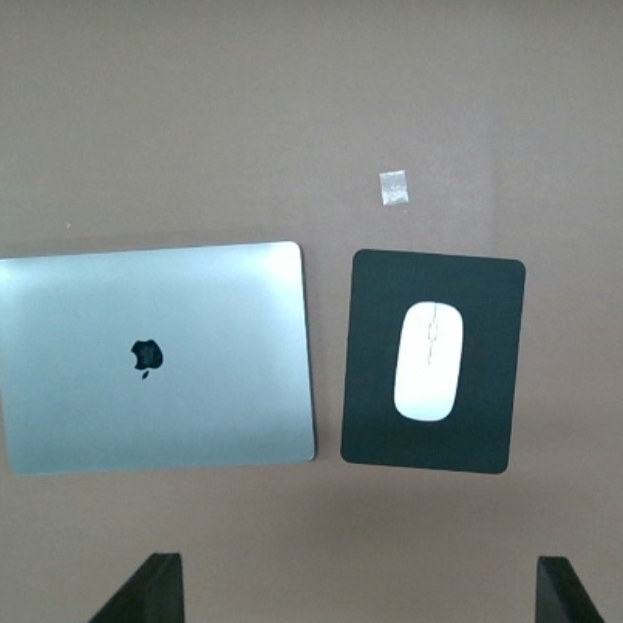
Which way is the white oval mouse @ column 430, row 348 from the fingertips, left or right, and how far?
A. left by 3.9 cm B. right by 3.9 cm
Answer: B.
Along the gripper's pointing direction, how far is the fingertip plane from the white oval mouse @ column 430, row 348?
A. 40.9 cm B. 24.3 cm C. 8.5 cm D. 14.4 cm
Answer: A.
